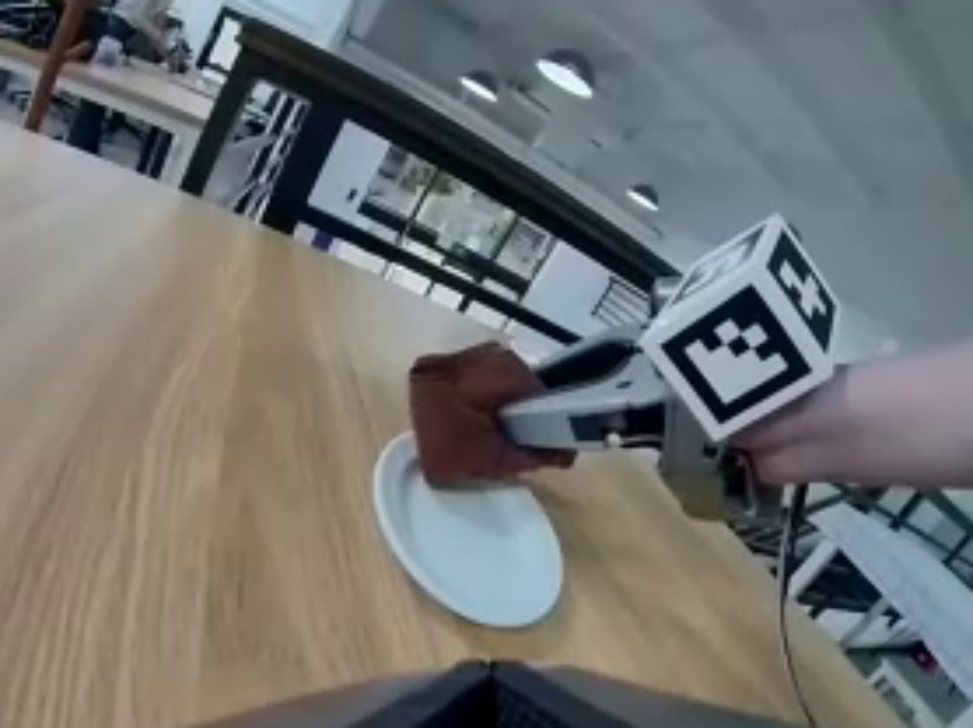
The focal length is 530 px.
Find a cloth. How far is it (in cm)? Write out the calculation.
Position in the image: (470, 425)
Opposite edges: (469, 348), (500, 481)
Apparent size = √((500 - 469)² + (481 - 348)²) = 137 px
Physical size ≈ 8.8 cm
Distance from the camera = focal length × physical size / apparent size = 530 × 8.8 / 137 = 34.0 cm
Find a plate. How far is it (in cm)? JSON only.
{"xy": [470, 544], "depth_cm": 30.6}
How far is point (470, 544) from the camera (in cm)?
30.6
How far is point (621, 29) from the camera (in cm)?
409.8
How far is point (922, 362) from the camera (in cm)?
21.2
